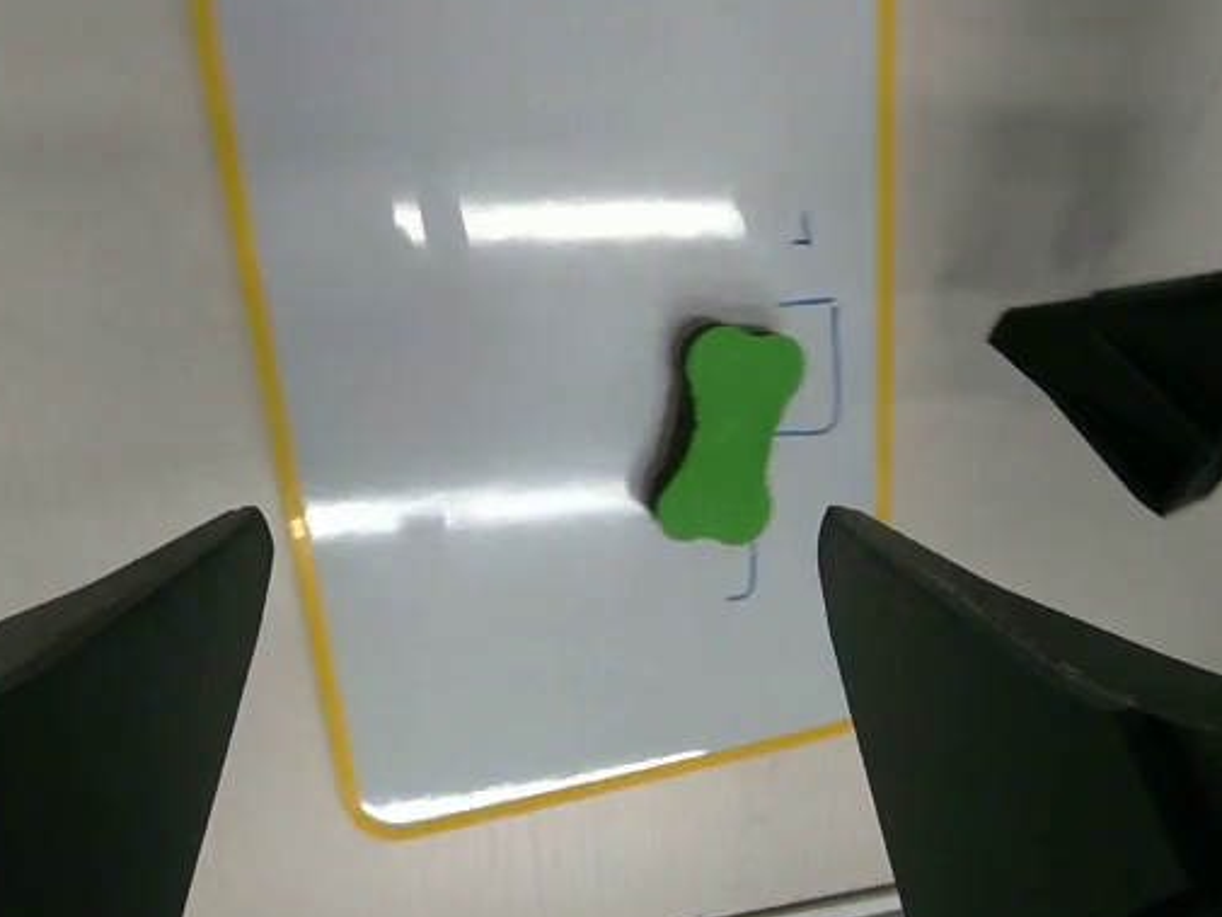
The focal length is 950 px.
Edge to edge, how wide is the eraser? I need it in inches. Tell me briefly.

Approximately 1.5 inches.

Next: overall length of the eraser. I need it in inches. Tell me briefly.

around 2.9 inches

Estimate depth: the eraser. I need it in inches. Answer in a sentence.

Its depth is about 12.1 inches.

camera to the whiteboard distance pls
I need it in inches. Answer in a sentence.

The depth is 11.4 inches.

